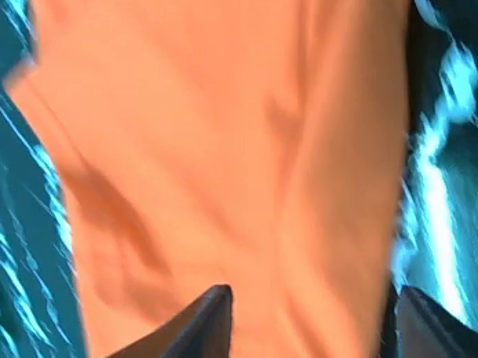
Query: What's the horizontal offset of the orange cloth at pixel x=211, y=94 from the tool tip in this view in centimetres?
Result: 4.0 centimetres left
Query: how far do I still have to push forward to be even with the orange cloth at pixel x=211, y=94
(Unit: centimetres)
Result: roughly 9.5 centimetres
